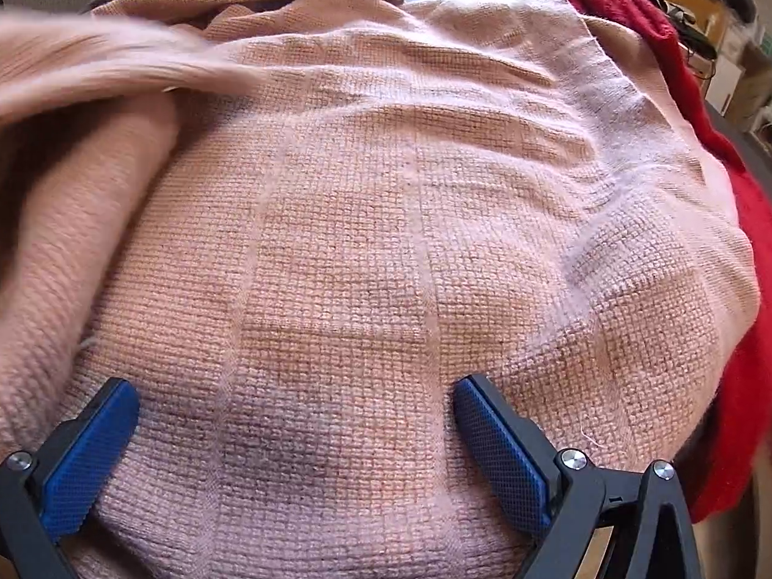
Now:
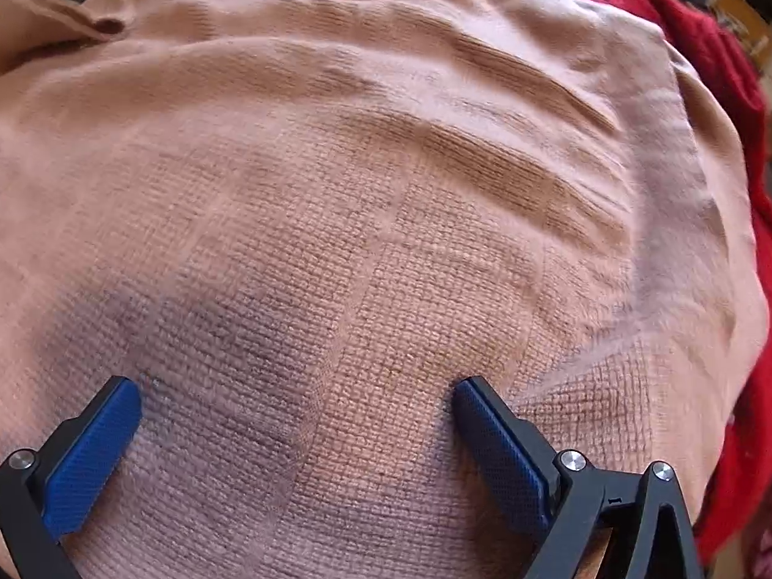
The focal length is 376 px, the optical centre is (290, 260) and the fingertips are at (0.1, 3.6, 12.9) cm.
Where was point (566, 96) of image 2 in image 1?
[504, 68]
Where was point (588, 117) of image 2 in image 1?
[526, 79]
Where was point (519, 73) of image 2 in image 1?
[462, 60]
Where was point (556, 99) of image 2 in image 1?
[497, 73]
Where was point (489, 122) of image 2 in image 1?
[456, 99]
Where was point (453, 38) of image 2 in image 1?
[403, 47]
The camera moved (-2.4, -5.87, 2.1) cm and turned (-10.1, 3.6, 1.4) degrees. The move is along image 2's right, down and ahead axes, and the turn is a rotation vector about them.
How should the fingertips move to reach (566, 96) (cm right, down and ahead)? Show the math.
In image 1: (504, 68)
Lens distortion: too large to triangulate
Depth ≈ 14.0 cm
Right of the camera ≈ 14.1 cm
Down from the camera ≈ -8.4 cm
Offset = (right, down, depth) − fingertips = (14.1, -8.4, 14.0) − (0.1, 3.6, 12.9) = (14.0, -12.0, 1.1) cm
Between the fingers? no
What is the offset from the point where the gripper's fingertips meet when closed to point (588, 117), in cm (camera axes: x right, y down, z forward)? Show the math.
In image 1: (526, 79)
Lens distortion: too large to triangulate
Depth ≈ 13.7 cm
Right of the camera ≈ 15.3 cm
Down from the camera ≈ -7.4 cm
Offset = (right, down, depth) − fingertips = (15.3, -7.4, 13.7) − (0.1, 3.6, 12.9) = (15.2, -11.0, 0.8) cm
Between the fingers? no
